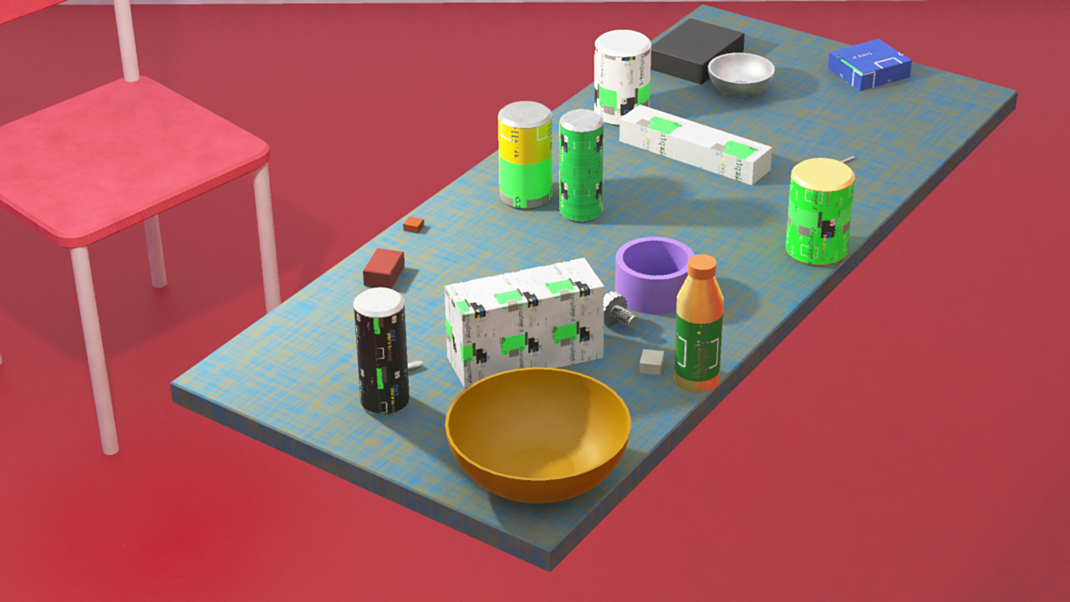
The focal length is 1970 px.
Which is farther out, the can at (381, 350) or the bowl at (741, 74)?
The bowl.

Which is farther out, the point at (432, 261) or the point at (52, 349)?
The point at (52, 349).

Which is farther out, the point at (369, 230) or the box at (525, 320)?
The point at (369, 230).

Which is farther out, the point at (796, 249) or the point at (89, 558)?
The point at (89, 558).

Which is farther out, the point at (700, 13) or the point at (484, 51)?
The point at (484, 51).

